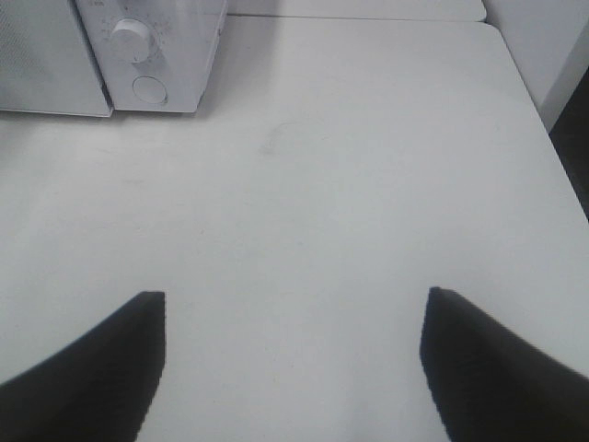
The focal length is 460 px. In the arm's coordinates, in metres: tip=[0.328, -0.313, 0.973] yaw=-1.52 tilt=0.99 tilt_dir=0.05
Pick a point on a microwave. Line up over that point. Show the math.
Microwave: pixel (174, 46)
Where the gripper would land: below the picture
Error right in the picture ≈ -0.110 m
Error up in the picture ≈ 0.346 m
Picture right, in the arm's axes = (cos(yaw), sin(yaw)) = (cos(-1.52), sin(-1.52)) = (0.051, -0.999)
Picture up, in the arm's axes = (-sin(yaw), cos(yaw)) = (0.999, 0.051)
Move = error right × picture right + error up × picture up = -0.110 × (0.051, -0.999) + 0.346 × (0.999, 0.051) = (0.340, 0.128) m
Goal = tip + move = (0.328, -0.313) + (0.340, 0.128) = (0.668, -0.185) m
Distance to move = √(0.340² + 0.128²) = 0.363 m
Lined up already (within 0.02 m)? 0.363 ≥ 0.02, so no
